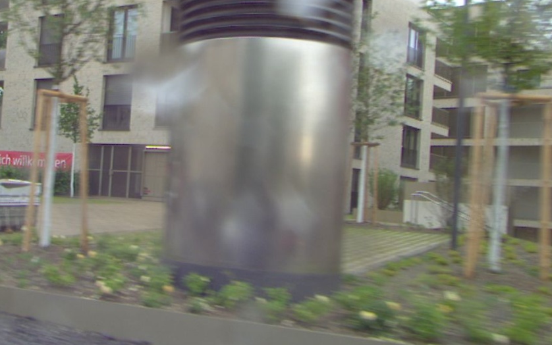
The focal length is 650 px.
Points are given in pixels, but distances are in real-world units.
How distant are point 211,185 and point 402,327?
1904 mm

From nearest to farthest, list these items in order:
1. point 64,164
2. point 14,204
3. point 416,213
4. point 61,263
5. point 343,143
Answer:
1. point 343,143
2. point 61,263
3. point 14,204
4. point 416,213
5. point 64,164

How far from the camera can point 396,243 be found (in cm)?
1231

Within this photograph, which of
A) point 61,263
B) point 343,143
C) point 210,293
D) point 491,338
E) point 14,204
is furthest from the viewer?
point 14,204

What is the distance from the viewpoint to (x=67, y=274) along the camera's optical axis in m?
6.02

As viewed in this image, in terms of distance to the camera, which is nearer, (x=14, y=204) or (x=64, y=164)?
(x=14, y=204)

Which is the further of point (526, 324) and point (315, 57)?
point (315, 57)

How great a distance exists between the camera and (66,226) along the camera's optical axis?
12.0m

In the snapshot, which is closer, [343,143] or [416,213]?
[343,143]

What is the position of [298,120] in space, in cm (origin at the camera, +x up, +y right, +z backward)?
(43, 17, -580)

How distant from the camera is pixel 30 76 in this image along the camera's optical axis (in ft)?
96.3

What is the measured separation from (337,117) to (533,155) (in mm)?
52109

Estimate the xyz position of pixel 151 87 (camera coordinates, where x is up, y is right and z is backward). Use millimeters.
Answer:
(3400, -5132, -26561)

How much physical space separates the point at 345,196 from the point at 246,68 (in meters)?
1.45

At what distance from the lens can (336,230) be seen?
6.07m

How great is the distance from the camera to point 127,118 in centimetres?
2731

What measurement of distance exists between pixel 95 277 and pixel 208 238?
1195 millimetres

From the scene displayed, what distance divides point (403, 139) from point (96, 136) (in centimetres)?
1971

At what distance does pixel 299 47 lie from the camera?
5794 mm

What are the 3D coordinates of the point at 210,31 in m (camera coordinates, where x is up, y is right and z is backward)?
(1.27, -0.61, -6.09)

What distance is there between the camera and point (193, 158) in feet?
19.5

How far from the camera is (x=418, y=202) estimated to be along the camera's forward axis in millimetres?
21137

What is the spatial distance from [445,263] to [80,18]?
577 centimetres
